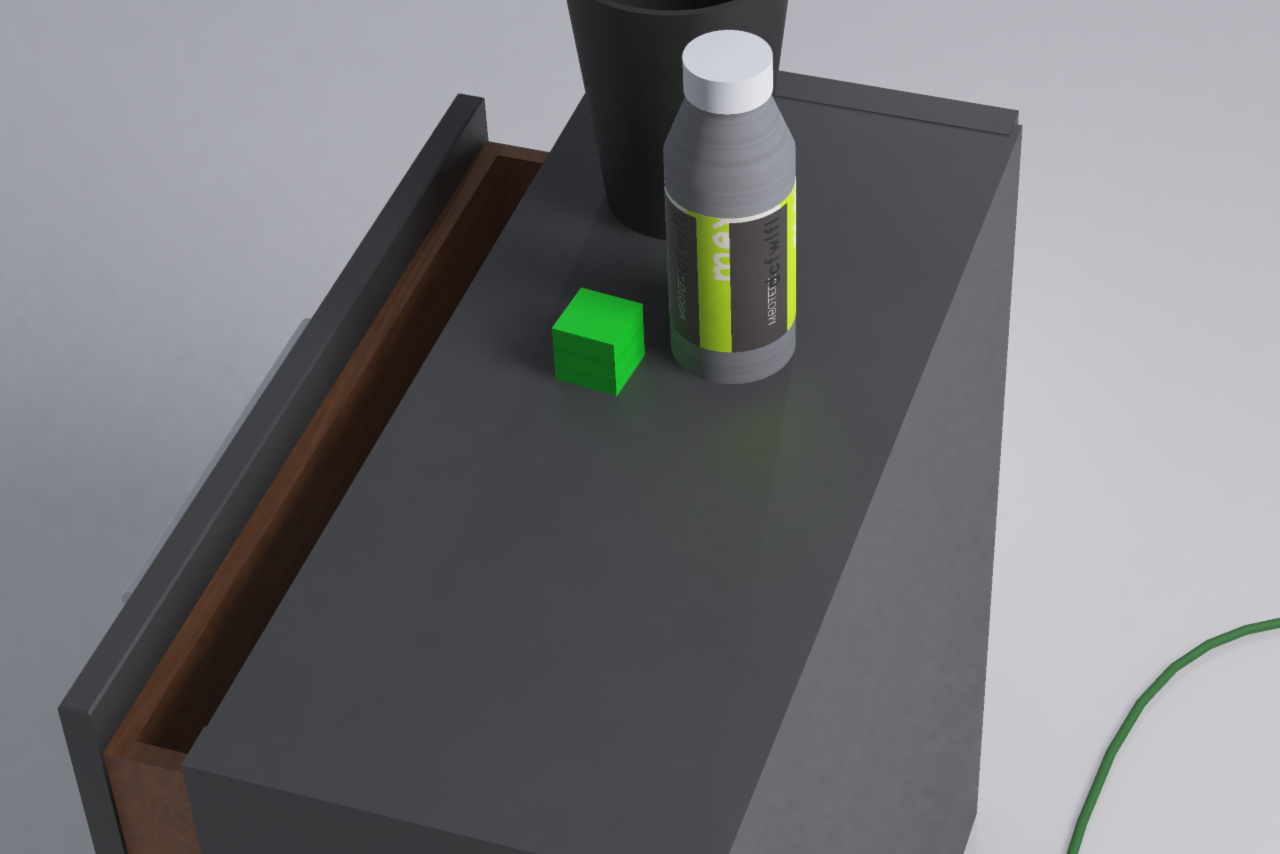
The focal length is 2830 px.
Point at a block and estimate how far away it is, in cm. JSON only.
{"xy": [598, 341], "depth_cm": 99.3}
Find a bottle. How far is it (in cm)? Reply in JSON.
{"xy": [730, 214], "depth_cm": 95.8}
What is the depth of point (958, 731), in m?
1.280
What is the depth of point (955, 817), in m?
1.327
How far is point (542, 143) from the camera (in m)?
1.821
